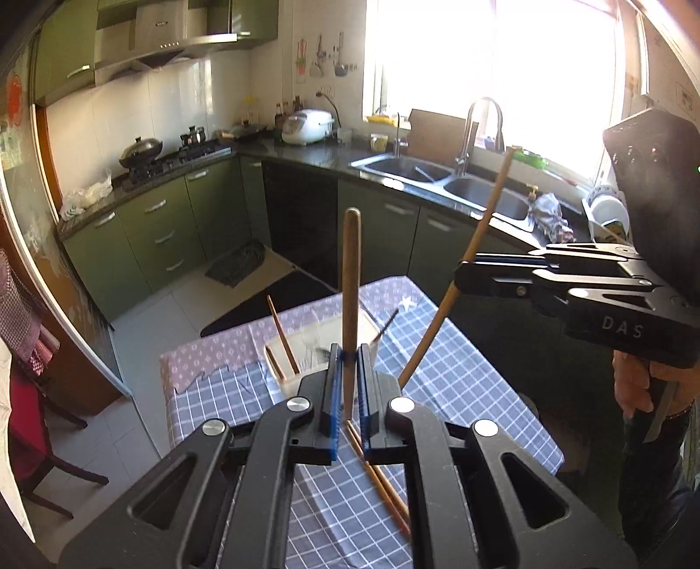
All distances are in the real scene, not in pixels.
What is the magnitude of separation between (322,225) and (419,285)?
587 mm

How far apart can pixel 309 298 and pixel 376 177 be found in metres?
0.849

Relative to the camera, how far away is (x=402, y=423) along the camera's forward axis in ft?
0.241

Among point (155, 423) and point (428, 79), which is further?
point (428, 79)

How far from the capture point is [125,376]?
1101mm

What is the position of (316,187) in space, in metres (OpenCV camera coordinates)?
(-0.147, -0.477, 1.225)

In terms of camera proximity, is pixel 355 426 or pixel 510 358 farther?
pixel 510 358

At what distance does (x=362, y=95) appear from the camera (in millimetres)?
1356

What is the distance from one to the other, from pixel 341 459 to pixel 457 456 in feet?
1.174

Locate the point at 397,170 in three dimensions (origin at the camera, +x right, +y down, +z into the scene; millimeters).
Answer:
(249, -586, 1260)

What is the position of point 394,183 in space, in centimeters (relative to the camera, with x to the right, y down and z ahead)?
(18.1, -39.5, 97.0)

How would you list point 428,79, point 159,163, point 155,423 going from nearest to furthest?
point 155,423, point 428,79, point 159,163

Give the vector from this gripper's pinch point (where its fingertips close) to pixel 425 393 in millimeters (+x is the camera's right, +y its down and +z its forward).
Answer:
(139, 154, 307)

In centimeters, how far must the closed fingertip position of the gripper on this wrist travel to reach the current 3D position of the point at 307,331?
22.3

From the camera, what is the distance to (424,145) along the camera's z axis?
124.8 centimetres

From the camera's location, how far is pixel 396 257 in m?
1.124

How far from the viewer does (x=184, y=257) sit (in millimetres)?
1592

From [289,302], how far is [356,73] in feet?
4.910

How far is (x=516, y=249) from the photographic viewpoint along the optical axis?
737 mm

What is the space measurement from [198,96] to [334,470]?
7.703ft

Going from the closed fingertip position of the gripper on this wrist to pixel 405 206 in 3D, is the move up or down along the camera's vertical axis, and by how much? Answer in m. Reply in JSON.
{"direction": "up", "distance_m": 0.334}

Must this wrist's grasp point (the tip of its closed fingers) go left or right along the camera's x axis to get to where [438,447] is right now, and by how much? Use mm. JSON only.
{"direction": "right", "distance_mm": 25}

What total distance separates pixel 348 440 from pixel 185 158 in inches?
72.15

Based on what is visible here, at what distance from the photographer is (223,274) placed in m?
1.770

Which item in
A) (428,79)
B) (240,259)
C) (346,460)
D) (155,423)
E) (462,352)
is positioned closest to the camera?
(346,460)

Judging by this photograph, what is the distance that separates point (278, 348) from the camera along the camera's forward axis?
0.331 m

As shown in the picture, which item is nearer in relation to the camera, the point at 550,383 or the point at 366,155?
the point at 550,383
